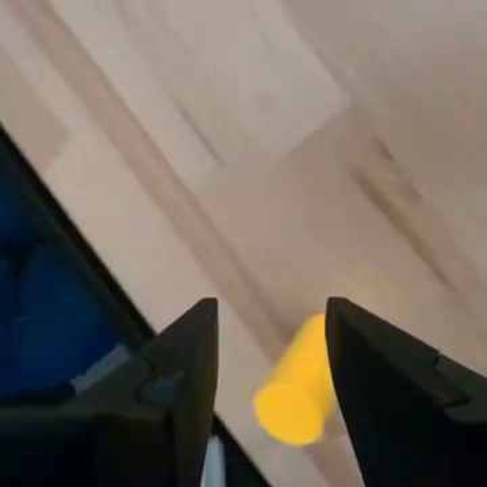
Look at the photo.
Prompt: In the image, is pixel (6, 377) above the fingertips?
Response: No

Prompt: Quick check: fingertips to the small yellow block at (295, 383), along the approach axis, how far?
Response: 46 mm

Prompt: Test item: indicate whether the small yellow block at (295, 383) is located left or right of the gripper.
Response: Right

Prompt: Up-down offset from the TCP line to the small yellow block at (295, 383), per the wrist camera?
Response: 56 mm down

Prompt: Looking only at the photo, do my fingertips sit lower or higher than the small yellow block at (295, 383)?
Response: Higher

